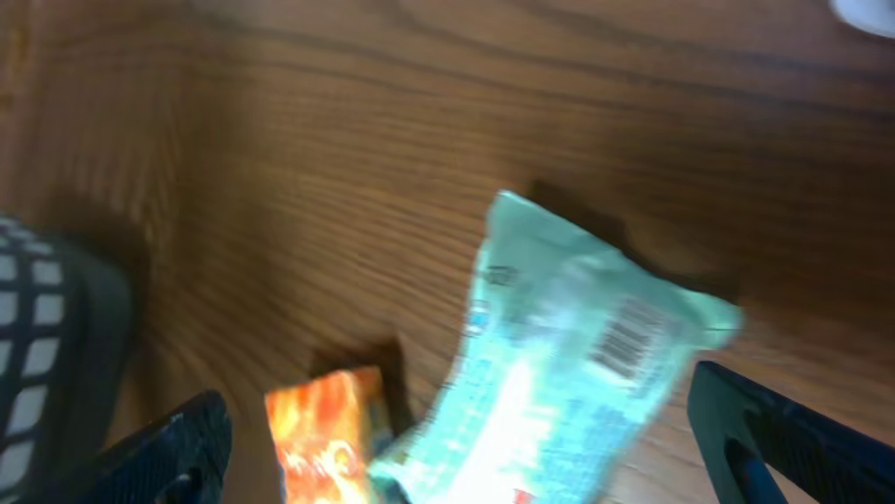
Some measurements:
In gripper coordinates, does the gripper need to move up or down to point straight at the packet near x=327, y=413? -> Shift down.
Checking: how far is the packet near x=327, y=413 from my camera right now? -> 183 millimeters or so.
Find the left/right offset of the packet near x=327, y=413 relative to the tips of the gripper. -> 47 millimeters left, roughly.
